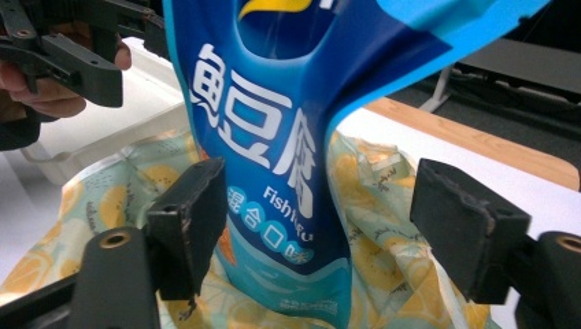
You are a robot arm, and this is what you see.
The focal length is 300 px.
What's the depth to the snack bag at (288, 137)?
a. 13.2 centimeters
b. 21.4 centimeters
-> a
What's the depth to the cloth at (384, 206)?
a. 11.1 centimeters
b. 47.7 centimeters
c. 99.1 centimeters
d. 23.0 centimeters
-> d
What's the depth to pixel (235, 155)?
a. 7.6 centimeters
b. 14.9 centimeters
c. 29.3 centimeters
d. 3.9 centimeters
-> b
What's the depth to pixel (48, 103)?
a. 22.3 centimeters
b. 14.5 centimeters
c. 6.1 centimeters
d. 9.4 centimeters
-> a
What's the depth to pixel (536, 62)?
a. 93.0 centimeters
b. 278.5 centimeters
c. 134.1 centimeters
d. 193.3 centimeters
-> c
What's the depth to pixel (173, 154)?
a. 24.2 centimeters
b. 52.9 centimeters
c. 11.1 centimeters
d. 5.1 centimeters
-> a
